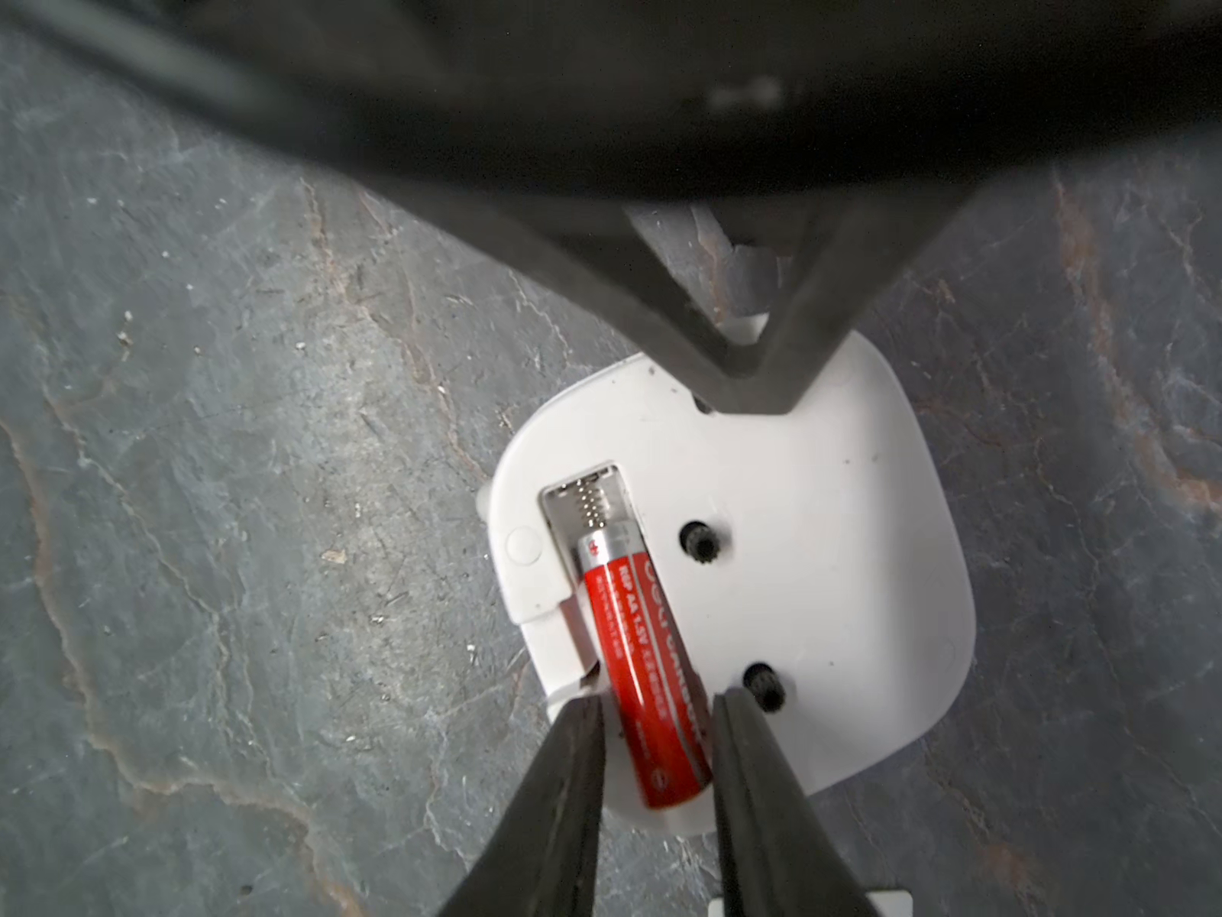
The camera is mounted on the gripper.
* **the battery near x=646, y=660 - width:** 0.6 inches.
